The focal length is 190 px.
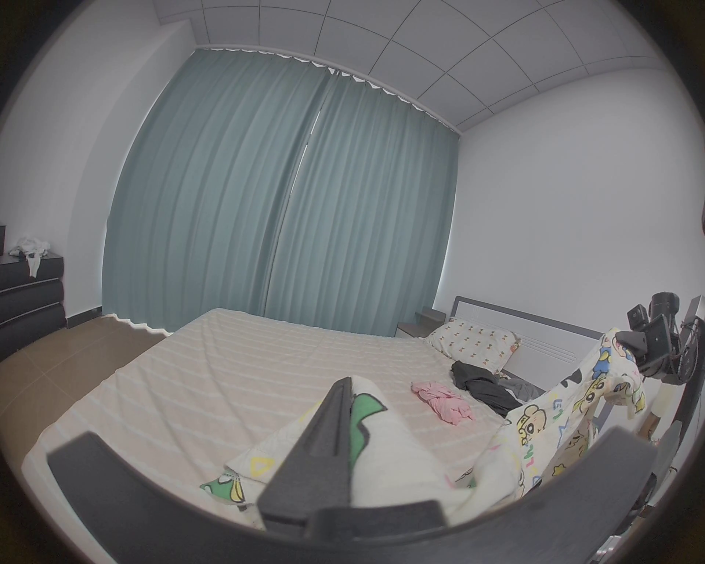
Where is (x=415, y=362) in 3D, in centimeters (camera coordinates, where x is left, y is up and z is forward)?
(-38.5, -49.1, 107.4)

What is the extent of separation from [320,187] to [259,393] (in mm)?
1471

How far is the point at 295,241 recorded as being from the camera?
1.447 metres

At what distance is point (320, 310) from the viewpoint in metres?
1.578

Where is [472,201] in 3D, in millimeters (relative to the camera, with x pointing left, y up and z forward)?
(-1248, 837, 1676)

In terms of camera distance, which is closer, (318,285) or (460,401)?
(460,401)

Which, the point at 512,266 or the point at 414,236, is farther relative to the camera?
the point at 414,236

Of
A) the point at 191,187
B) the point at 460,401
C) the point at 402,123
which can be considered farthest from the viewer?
the point at 402,123

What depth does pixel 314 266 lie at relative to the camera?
1518 mm

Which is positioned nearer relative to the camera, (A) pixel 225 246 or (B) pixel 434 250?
(A) pixel 225 246

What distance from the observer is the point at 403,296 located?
1880 millimetres

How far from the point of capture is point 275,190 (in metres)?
1.342

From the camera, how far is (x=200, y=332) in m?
0.766

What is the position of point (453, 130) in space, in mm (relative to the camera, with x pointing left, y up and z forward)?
(-1287, 1914, 1824)

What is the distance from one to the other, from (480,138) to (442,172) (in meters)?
0.637

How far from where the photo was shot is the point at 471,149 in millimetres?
1700

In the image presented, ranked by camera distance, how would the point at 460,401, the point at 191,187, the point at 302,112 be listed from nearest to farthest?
the point at 460,401 → the point at 191,187 → the point at 302,112

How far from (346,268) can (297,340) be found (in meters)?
0.774

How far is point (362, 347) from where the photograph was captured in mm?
1172

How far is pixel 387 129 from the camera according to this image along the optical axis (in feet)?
5.176

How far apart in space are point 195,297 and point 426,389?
1669mm

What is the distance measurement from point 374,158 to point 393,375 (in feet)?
5.761

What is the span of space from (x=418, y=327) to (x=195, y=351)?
6.121ft
